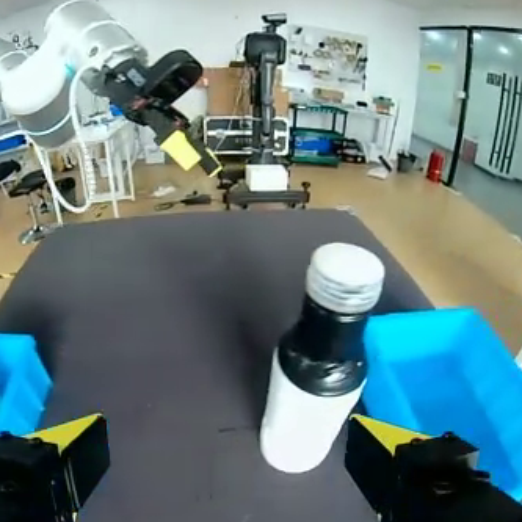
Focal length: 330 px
At what distance from the camera does the bottle at pixel column 317, row 369 appear? In centimeters, please. Just the number. -> 18.7
At what distance from the camera does the cap at pixel column 345, row 275 appear? In centimeters, please. Just the number. -> 15.9
Is the bottle at pixel column 317, row 369's width under 2cm? -> Nope.
What is the distance between the cap at pixel column 345, row 275 and the bottle at pixel column 317, row 369, measured point to point? In centimeters, please. Just the number. -> 5.9
